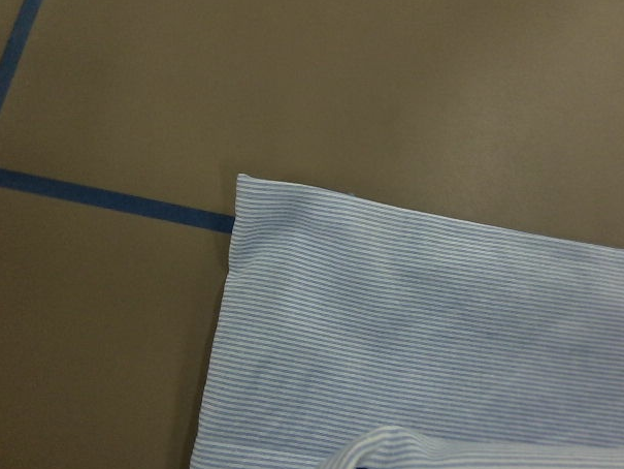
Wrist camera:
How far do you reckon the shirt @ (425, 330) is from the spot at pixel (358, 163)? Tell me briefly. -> I get 10.1 centimetres.
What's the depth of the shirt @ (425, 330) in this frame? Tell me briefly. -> 24.8 centimetres or so.
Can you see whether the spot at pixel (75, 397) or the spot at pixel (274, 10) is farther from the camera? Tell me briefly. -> The spot at pixel (274, 10) is the farther one.
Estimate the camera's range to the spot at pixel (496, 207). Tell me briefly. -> Looks like 28.0 centimetres.
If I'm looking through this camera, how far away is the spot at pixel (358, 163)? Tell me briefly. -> Close to 28.0 centimetres.
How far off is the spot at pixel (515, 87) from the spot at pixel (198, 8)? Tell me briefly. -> Straight line: 20.3 centimetres.
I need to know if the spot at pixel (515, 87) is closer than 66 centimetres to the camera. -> yes
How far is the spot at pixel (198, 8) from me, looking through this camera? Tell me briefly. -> I'd say 29.4 centimetres.
